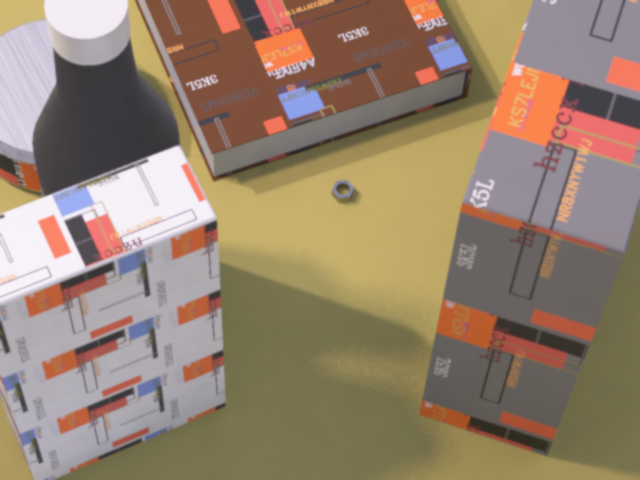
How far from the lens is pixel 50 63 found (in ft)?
2.84

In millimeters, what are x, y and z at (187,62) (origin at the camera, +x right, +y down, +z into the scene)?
(-66, -88, 877)

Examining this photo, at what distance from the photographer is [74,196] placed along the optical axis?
662 mm

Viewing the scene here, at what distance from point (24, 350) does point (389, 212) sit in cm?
24.7

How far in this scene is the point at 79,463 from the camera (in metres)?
0.80

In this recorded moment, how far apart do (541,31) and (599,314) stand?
11.1 cm

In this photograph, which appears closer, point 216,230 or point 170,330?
point 216,230

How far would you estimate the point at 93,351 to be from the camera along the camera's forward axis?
0.71 m

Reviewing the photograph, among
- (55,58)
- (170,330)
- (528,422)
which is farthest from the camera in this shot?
(528,422)

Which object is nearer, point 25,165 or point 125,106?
point 125,106

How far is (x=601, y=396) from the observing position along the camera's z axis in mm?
827

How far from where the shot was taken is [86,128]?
686 mm

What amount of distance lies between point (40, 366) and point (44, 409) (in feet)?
0.13

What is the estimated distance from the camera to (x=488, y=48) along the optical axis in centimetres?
91.8

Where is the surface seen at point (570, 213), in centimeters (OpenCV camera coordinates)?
(9.1, -1.0, 64.2)

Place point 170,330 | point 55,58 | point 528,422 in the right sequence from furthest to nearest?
point 528,422 > point 170,330 > point 55,58

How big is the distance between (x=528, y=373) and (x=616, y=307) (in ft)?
0.39

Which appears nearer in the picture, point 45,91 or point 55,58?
point 55,58

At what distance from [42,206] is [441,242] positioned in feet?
0.85

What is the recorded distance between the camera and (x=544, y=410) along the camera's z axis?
77.1cm

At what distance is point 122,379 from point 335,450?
11.9cm

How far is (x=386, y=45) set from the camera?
2.903ft

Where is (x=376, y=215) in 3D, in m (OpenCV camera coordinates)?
(0.028, -0.012, 0.870)
